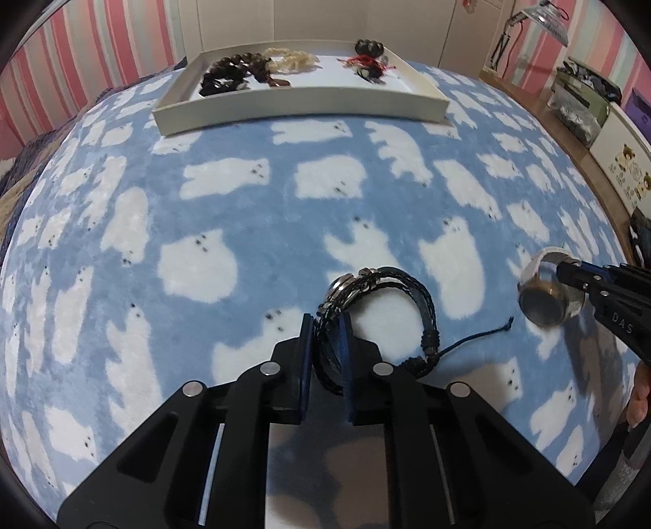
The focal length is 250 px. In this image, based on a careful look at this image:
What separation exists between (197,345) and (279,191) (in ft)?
0.388

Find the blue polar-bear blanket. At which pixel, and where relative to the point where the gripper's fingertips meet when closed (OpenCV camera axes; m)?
(244,195), offset (-0.059, -0.081, 0.043)

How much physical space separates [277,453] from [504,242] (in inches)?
8.84

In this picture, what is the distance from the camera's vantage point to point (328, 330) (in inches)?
4.77

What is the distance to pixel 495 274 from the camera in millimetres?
160

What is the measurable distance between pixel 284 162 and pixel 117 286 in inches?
6.34

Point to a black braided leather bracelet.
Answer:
(411, 291)

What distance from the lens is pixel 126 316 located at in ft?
0.403

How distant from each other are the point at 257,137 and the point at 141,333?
0.620 ft

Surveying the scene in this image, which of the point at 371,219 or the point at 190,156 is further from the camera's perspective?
the point at 190,156

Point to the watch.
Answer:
(543,299)

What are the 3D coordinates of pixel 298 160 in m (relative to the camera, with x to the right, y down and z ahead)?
(-0.022, -0.081, 0.195)

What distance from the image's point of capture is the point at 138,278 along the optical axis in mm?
136

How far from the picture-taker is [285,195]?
176mm

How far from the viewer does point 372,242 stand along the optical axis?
16.3 centimetres

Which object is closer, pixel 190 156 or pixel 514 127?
pixel 190 156

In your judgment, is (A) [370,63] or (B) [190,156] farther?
(A) [370,63]

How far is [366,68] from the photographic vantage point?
0.922ft

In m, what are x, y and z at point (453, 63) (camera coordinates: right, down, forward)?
(0.667, -1.019, 0.875)

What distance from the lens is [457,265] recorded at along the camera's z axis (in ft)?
0.528

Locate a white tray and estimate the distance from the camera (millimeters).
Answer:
(301, 108), 221 millimeters
